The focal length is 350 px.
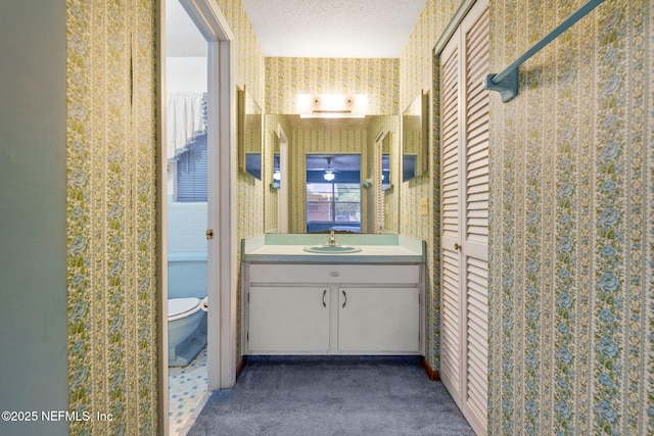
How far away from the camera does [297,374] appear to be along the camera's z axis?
7.16ft

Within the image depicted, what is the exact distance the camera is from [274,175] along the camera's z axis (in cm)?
272

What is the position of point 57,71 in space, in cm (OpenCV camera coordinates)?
(-56, -31, 73)

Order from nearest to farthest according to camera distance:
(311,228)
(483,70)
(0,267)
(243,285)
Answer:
(0,267), (483,70), (243,285), (311,228)

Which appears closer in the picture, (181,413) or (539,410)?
(539,410)

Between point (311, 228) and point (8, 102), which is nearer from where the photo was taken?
point (8, 102)

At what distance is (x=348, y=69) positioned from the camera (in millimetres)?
2830

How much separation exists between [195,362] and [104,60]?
2010mm

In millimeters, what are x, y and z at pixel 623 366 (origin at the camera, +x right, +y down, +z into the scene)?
(615, 307, 726)

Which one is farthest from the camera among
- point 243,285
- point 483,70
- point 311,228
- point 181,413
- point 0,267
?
point 311,228

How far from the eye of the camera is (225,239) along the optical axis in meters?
1.93

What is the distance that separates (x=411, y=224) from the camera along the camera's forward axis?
247cm

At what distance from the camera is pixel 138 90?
1.04 metres

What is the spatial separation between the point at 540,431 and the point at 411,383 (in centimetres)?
112

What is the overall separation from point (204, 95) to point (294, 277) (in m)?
1.88

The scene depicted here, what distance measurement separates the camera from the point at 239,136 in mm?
2098

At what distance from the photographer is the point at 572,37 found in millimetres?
864

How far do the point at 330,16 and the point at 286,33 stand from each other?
36 cm

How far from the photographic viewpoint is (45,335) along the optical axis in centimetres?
72

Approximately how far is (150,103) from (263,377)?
169 cm

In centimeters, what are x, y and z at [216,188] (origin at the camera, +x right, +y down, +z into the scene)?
(-61, -16, 191)

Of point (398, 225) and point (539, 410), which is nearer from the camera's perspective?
point (539, 410)

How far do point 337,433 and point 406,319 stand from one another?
2.70ft
